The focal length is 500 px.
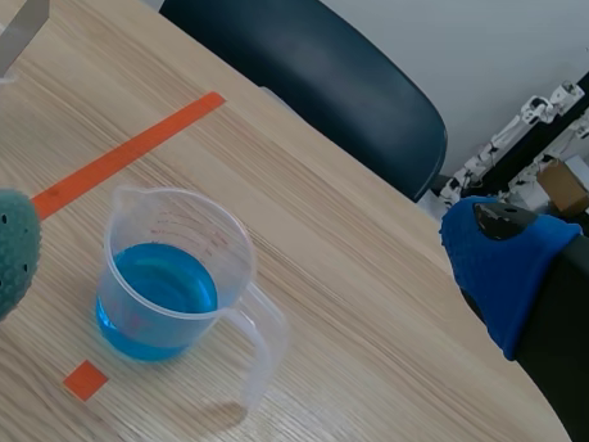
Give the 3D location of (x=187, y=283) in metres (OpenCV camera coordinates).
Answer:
(-0.076, 0.044, 0.361)

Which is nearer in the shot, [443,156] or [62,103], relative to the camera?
[62,103]

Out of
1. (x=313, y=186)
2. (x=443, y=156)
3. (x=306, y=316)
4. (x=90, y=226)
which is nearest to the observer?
(x=90, y=226)

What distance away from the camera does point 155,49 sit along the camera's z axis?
1.832 feet

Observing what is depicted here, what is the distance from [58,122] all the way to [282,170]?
0.721 ft

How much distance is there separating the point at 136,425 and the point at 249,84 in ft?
1.353

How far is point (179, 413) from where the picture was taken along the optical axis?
1.080 feet

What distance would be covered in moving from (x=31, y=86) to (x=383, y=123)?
1.313ft

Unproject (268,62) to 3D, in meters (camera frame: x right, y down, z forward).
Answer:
(-0.035, -0.215, 0.674)

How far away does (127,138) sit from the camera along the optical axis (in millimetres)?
457

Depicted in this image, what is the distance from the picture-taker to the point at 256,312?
1.006 feet

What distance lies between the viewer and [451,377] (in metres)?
0.459

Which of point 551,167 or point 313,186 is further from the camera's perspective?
point 551,167

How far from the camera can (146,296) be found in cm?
34.9

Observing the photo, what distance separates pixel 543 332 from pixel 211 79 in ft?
1.756

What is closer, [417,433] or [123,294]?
[123,294]

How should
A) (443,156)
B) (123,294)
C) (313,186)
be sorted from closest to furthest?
(123,294)
(313,186)
(443,156)

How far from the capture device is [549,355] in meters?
0.090

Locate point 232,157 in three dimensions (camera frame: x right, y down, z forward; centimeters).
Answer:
(-6.2, -6.5, 50.7)

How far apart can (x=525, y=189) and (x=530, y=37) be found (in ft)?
2.482

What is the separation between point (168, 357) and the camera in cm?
34.1

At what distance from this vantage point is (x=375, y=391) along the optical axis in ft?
1.350

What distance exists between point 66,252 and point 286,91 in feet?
1.334
